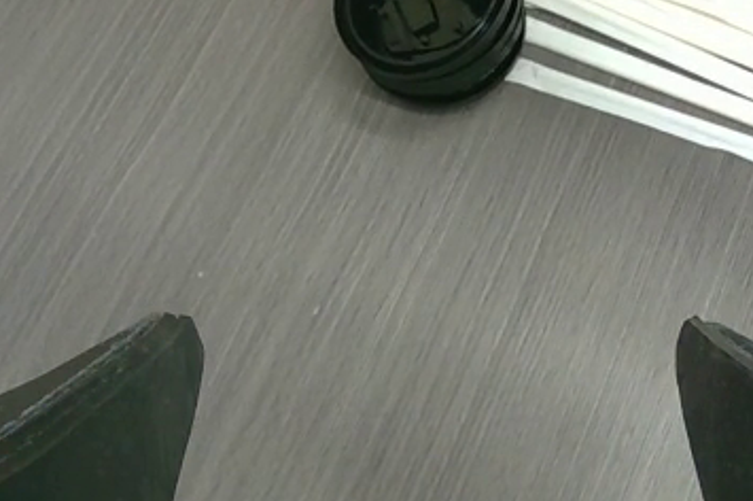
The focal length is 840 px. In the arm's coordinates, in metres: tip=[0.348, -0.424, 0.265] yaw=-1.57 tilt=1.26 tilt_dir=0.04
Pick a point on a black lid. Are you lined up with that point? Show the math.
Black lid: at (433, 30)
Going straight down, the gripper lands at: (509, 480)
Gap right in the picture ≈ -0.028 m
Gap up in the picture ≈ 0.210 m
Picture right, in the arm's axes = (cos(yaw), sin(yaw)) = (cos(-1.57), sin(-1.57)) = (0.001, -1.000)
Picture up, in the arm's axes = (-sin(yaw), cos(yaw)) = (1.000, 0.001)
Move = gap right × picture right + gap up × picture up = -0.028 × (0.001, -1.000) + 0.210 × (1.000, 0.001) = (0.210, 0.028) m
Goal = tip + move = (0.348, -0.424) + (0.210, 0.028) = (0.558, -0.396) m
Length of the move = √(0.210² + 0.028²) = 0.212 m
Lined up (within 0.02 m)? 0.212 ≥ 0.02, so no
